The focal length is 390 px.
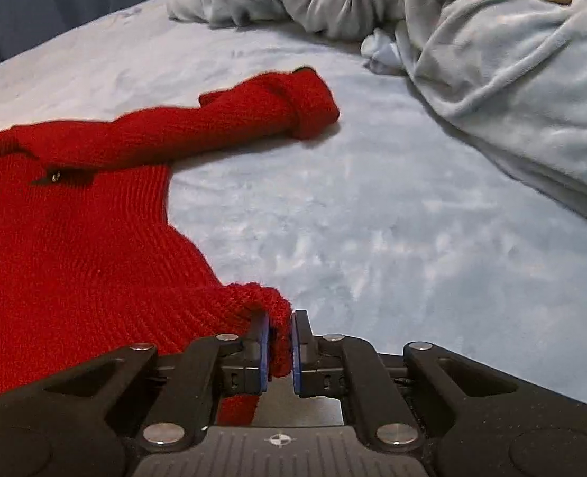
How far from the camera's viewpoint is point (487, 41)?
0.29 metres

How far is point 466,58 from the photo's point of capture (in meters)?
0.32

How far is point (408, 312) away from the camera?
0.25 metres

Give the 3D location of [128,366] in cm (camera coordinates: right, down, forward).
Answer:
(-3.7, 2.9, 8.1)

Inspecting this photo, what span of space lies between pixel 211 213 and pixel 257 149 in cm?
9.6

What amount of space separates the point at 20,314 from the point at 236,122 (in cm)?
26.3

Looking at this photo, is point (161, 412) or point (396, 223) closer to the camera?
point (161, 412)

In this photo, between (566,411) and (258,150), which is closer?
(566,411)

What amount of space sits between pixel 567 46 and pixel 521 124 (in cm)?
8.7

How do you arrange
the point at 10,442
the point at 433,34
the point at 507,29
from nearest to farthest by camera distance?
the point at 10,442 < the point at 507,29 < the point at 433,34

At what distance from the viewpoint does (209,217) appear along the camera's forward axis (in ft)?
1.12

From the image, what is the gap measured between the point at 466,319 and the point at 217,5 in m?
0.74

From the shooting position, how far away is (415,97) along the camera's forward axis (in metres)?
0.43

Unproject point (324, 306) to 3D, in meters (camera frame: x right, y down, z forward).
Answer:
(0.021, 0.046, 0.265)

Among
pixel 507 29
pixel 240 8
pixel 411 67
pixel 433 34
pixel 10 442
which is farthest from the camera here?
pixel 240 8

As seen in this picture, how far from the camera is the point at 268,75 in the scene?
377mm

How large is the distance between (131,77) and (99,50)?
314mm

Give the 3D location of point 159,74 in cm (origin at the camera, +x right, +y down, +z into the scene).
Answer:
(-22.3, -27.4, 59.7)

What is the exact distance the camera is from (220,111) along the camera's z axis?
1.221 feet

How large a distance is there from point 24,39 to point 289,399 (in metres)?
1.40

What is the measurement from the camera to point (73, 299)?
25.6cm

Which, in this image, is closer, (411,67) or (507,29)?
(507,29)

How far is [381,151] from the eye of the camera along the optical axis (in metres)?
0.37
